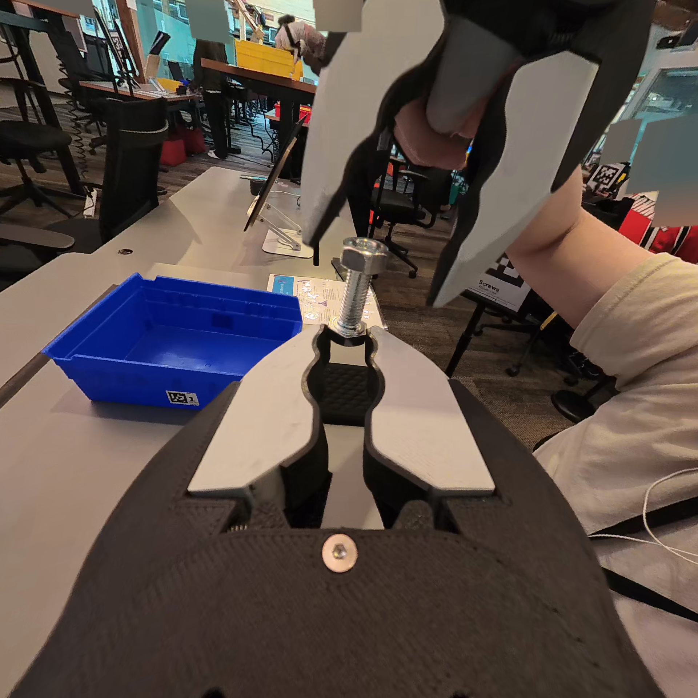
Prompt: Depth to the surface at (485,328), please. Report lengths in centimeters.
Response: Approximately 217.4 centimetres.

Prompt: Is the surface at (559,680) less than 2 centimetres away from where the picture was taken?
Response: No.

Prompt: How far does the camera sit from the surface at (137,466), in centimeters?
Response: The camera is 36.6 centimetres from the surface at (137,466).

